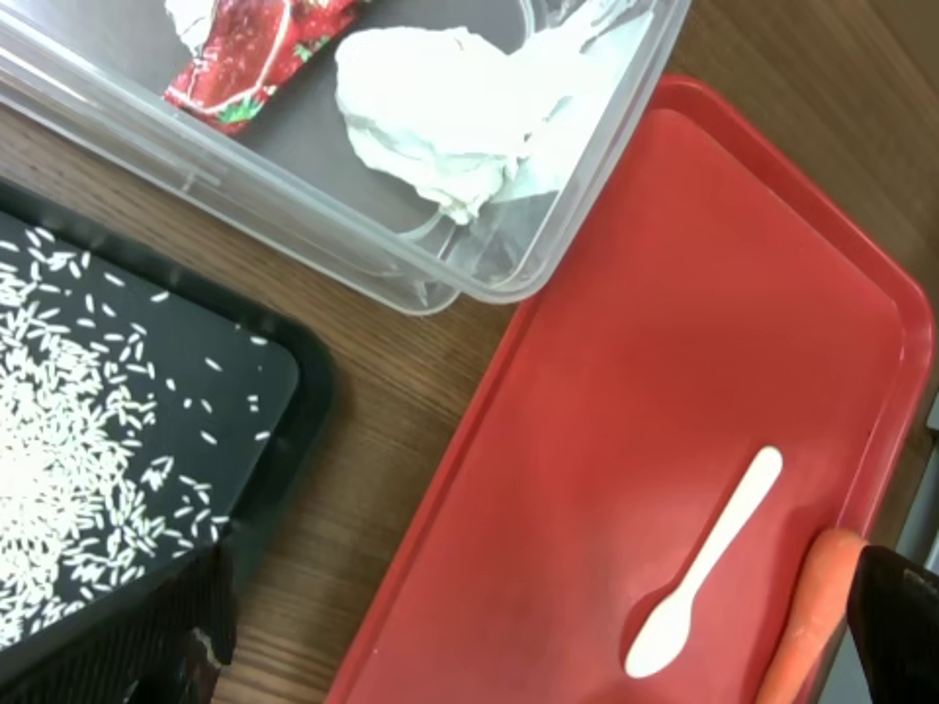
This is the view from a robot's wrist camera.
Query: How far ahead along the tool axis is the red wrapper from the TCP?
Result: around 20.4 cm
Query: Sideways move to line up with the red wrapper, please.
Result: left by 10.8 cm
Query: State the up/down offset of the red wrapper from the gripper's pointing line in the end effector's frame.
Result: up by 7.7 cm
